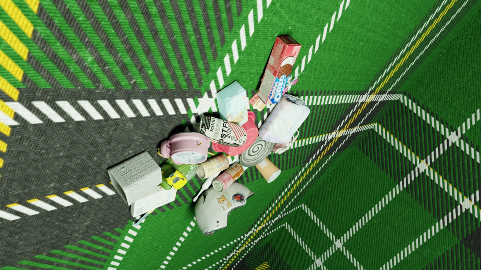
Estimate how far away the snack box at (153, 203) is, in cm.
114.8
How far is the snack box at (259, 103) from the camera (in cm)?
114.7
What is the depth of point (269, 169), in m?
1.498
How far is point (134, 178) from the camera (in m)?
0.891
